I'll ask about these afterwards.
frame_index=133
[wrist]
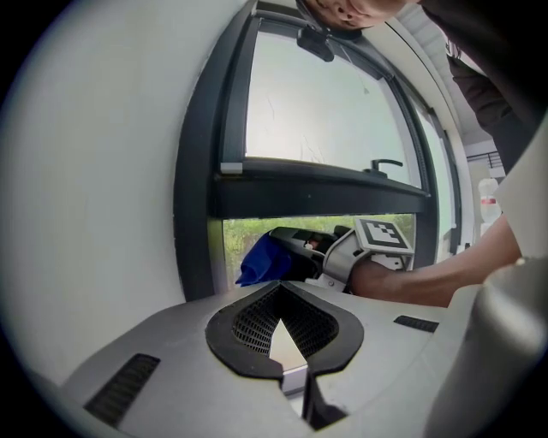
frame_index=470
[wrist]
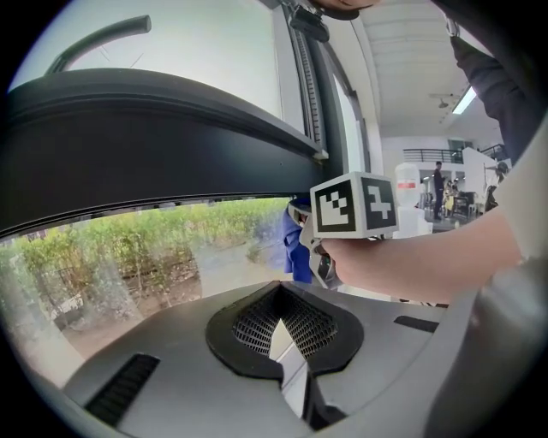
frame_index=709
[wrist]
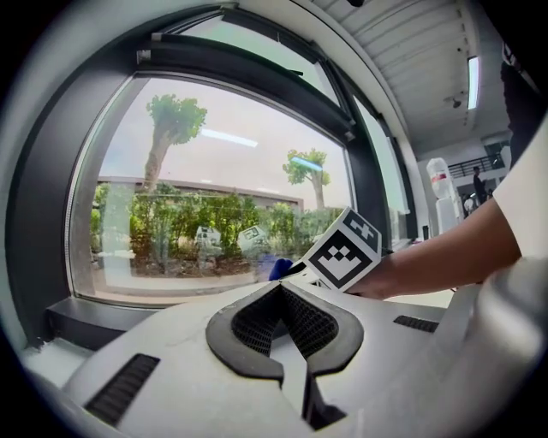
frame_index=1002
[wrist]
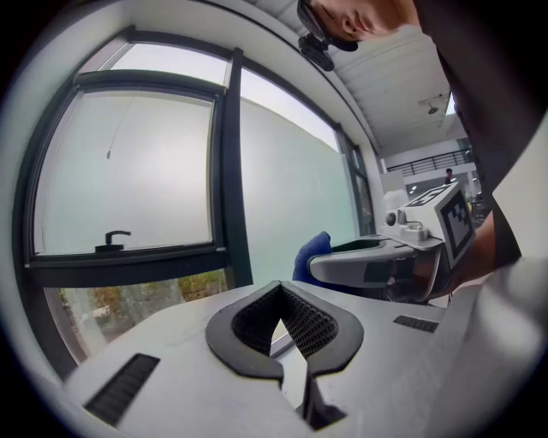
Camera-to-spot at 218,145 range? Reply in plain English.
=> Around 0.475m.
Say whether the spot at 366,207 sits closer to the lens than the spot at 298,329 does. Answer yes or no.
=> No.
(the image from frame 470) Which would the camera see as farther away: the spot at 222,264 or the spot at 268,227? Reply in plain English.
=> That's the spot at 268,227.
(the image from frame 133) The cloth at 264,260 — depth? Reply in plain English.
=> About 0.180m.
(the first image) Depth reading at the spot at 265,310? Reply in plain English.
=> Roughly 0.082m from the viewpoint.
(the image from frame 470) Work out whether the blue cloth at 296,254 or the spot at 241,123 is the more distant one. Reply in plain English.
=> I'd go with the blue cloth at 296,254.
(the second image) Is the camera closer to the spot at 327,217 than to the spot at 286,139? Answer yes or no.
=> Yes.
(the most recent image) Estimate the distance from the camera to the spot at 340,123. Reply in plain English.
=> Approximately 1.343m.
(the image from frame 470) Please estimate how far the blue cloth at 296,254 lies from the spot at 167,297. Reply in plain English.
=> Best guess: 0.248m.
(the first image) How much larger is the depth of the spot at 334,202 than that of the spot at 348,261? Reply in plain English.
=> 0.108m farther.
